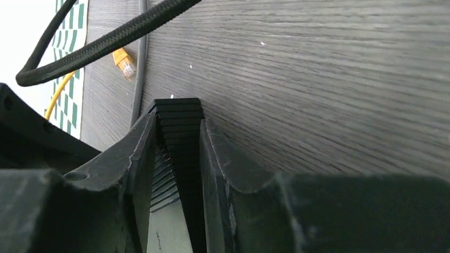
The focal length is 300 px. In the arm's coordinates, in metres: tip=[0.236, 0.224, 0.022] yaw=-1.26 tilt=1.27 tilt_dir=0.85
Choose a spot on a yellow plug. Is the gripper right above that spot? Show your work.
Yellow plug: at (123, 59)
Spot straight below the gripper: (178, 123)
Offset right in the image: about -0.117 m
Offset up in the image: about 0.052 m
Image right, in the arm's axes = (cos(yaw), sin(yaw)) = (cos(-1.26), sin(-1.26)) = (0.306, -0.952)
Image up, in the arm's axes = (-sin(yaw), cos(yaw)) = (0.952, 0.306)
Move = offset right * image right + offset up * image up = -0.117 * (0.306, -0.952) + 0.052 * (0.952, 0.306) = (0.014, 0.127) m
Goal = tip + move = (0.236, 0.224) + (0.014, 0.127) = (0.250, 0.351) m
Distance to move = sqrt(0.014^2 + 0.127^2) = 0.128 m
Lined up (within 0.02 m)? 0.128 >= 0.02, so no
